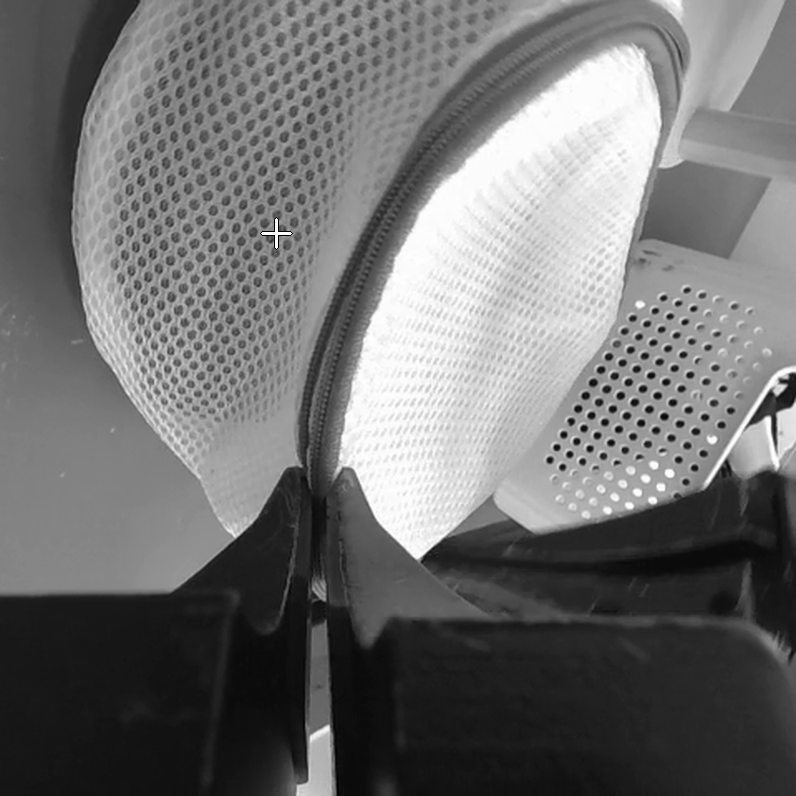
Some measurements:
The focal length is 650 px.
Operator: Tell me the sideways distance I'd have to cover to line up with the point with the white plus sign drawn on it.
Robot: 1.0 cm left.
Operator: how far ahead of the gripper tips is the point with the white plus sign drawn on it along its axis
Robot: 4.2 cm more.
